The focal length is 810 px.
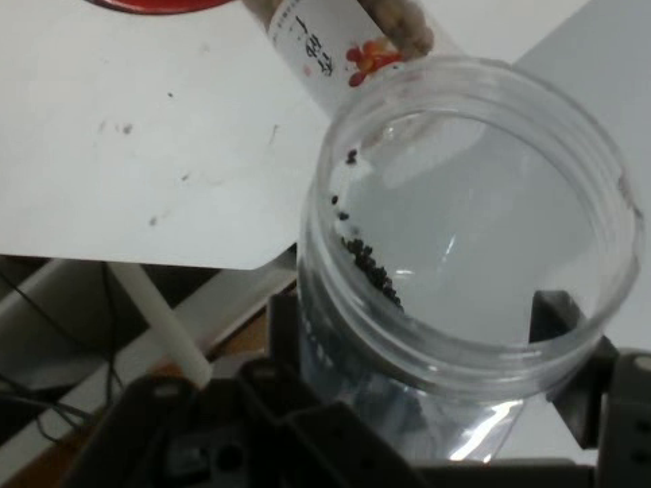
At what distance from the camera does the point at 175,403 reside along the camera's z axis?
0.430ft

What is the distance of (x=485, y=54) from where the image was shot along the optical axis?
68.7cm

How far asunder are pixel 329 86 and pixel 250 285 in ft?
3.011

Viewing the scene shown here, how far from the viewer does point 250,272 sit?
125.4 cm

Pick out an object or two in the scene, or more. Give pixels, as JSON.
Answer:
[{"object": "jar", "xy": [472, 232]}]

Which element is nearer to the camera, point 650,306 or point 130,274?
point 650,306

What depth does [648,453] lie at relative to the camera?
0.375 ft

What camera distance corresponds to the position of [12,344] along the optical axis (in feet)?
4.766

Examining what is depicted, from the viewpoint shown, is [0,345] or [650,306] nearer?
[650,306]

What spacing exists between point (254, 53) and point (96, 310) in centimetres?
117.2

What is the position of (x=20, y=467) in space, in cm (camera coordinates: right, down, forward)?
(-49.3, 36.2, 132.2)

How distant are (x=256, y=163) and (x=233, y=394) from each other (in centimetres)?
44.8

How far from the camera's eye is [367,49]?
0.340 m

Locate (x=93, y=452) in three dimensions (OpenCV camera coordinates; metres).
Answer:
(-0.033, 0.030, 0.117)

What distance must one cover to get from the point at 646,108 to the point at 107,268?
32.74 inches

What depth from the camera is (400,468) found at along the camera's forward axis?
105 millimetres

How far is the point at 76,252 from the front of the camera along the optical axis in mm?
521

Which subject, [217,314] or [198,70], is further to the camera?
[217,314]
